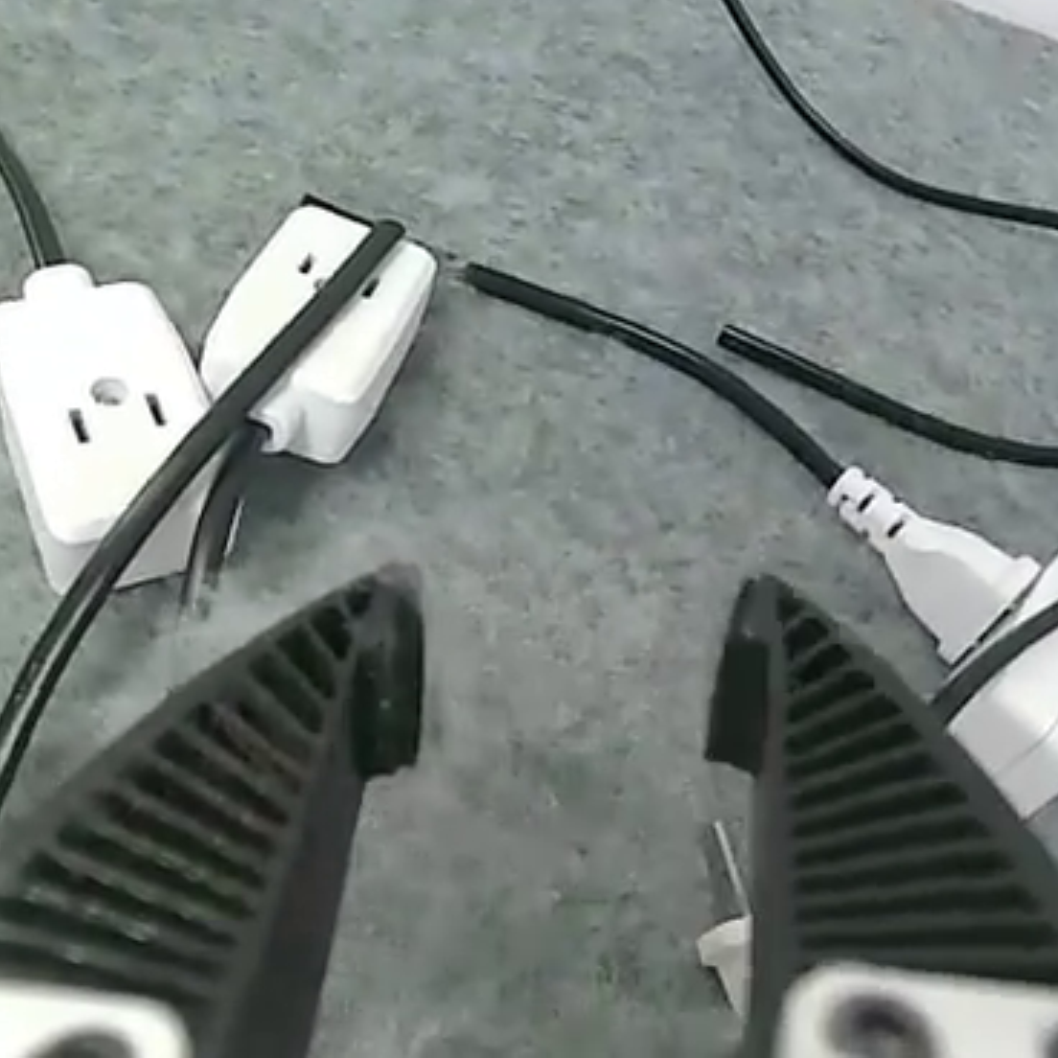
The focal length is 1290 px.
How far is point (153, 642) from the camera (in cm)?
20.4
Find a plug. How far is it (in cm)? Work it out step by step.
Pixel: (99, 389)
Edges: (6, 443), (201, 385)
Size in the image = √((201 − 6)² + (443 − 385)²) = 203 px
Real size ≈ 3.1 cm
Depth = focal length × real size / size in the image = 1290 × 3.1 / 203 = 19.7 cm
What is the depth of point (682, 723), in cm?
22.4
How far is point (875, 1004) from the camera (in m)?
0.073
